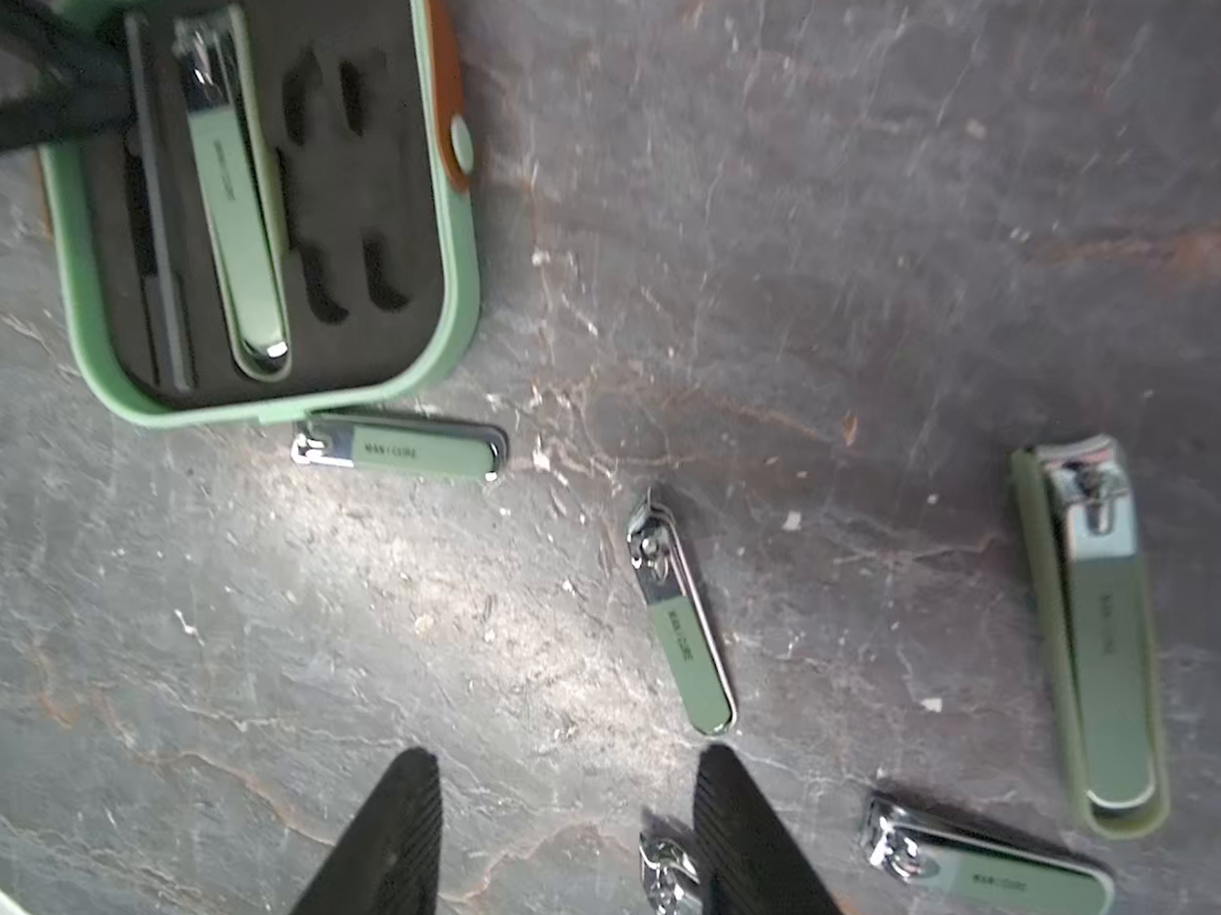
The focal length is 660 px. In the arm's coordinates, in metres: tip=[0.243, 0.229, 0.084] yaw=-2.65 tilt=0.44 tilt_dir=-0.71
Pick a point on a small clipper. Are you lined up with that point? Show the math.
Small clipper: pixel (669, 877)
Going straight down, the gripper lands at: (622, 622)
Gap right in the picture ≈ 0.013 m
Gap up in the picture ≈ -0.064 m
Picture right, in the arm's axes = (cos(yaw), sin(yaw)) = (cos(-2.65), sin(-2.65)) = (-0.882, -0.472)
Picture up, in the arm's axes = (-sin(yaw), cos(yaw)) = (0.472, -0.882)
Move = gap right · picture right + gap up · picture up = 0.013 · (-0.882, -0.472) + (-0.064) · (0.472, -0.882) = (-0.042, 0.050) m
Target = tip + move = (0.243, 0.229) + (-0.042, 0.050) = (0.201, 0.279) m
Distance to move = √((-0.042)² + 0.050²) = 0.065 m
Lined up (within 0.02 m)? 0.065 ≥ 0.02, so no
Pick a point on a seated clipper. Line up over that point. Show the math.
Seated clipper: pixel (235, 198)
Going straight down, the gripper lands at: (622, 622)
Gap right in the picture ≈ -0.105 m
Gap up in the picture ≈ 0.104 m
Picture right, in the arm's axes = (cos(yaw), sin(yaw)) = (cos(-2.65), sin(-2.65)) = (-0.882, -0.472)
Picture up, in the arm's axes = (-sin(yaw), cos(yaw)) = (0.472, -0.882)
Move = gap right · picture right + gap up · picture up = -0.105 · (-0.882, -0.472) + 0.104 · (0.472, -0.882) = (0.142, -0.042) m
Target = tip + move = (0.243, 0.229) + (0.142, -0.042) = (0.385, 0.187) m
Distance to move = √(0.142² + (-0.042)²) = 0.148 m
Lined up before moving (within 0.02 m)? 0.148 ≥ 0.02, so no
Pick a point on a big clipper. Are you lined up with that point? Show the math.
Big clipper: pixel (1099, 634)
Going straight down, the gripper lands at: (622, 622)
Gap right in the picture ≈ 0.107 m
Gap up in the picture ≈ 0.007 m
Picture right, in the arm's axes = (cos(yaw), sin(yaw)) = (cos(-2.65), sin(-2.65)) = (-0.882, -0.472)
Picture up, in the arm's axes = (-sin(yaw), cos(yaw)) = (0.472, -0.882)
Move = gap right · picture right + gap up · picture up = 0.107 · (-0.882, -0.472) + 0.007 · (0.472, -0.882) = (-0.091, -0.057) m
Target = tip + move = (0.243, 0.229) + (-0.091, -0.057) = (0.152, 0.172) m
Distance to move = √((-0.091)² + (-0.057)²) = 0.107 m
Lined up (within 0.02 m)? 0.107 ≥ 0.02, so no
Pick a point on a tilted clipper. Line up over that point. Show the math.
Tilted clipper: pixel (680, 624)
Going straight down, the gripper lands at: (622, 622)
Gap right in the picture ≈ 0.014 m
Gap up in the picture ≈ 0.001 m
Picture right, in the arm's axes = (cos(yaw), sin(yaw)) = (cos(-2.65), sin(-2.65)) = (-0.882, -0.472)
Picture up, in the arm's axes = (-sin(yaw), cos(yaw)) = (0.472, -0.882)
Move = gap right · picture right + gap up · picture up = 0.014 · (-0.882, -0.472) + 0.001 · (0.472, -0.882) = (-0.012, -0.007) m
Target = tip + move = (0.243, 0.229) + (-0.012, -0.007) = (0.231, 0.222) m
Distance to move = √((-0.012)² + (-0.007)²) = 0.014 m
Lined up before moving (within 0.02 m)? 0.014 < 0.02, so yes
